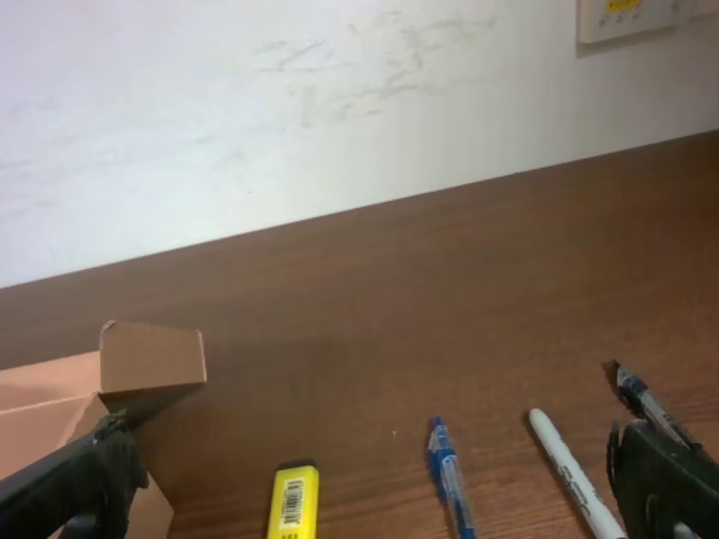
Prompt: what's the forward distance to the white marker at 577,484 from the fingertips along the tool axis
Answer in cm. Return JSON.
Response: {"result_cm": 11.0}

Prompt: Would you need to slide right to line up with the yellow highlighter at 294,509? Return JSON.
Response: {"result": false}

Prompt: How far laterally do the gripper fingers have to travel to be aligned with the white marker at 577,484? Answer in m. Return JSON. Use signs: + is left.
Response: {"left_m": -0.103}

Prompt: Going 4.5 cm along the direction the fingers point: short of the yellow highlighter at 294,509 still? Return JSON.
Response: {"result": true}

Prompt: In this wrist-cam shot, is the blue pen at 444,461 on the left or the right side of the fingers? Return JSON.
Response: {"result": "right"}

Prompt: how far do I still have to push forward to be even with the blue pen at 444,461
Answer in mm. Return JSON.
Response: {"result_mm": 134}

